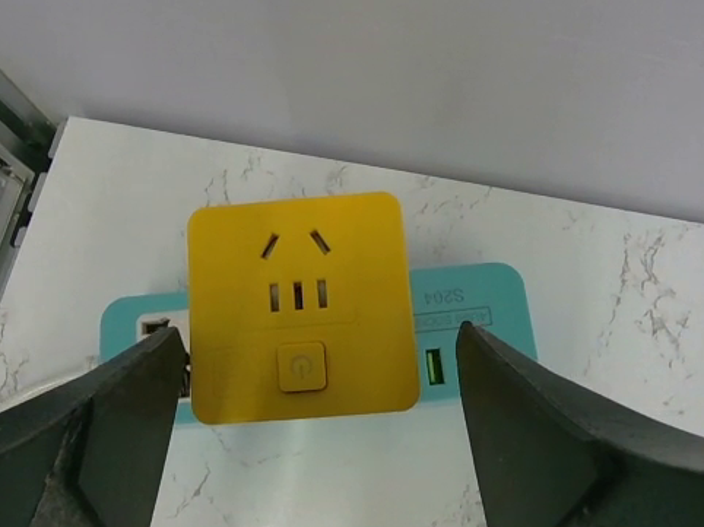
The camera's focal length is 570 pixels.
A string stretched from the surface at (542, 520) to the bench near (668, 399) would measure 0.166 metres.
Seen from the camera, the bench near (668, 399) lies at a depth of 0.230 metres.
Between the surface at (243, 304) and the surface at (542, 520), the nearer to the camera turns out to be the surface at (542, 520).
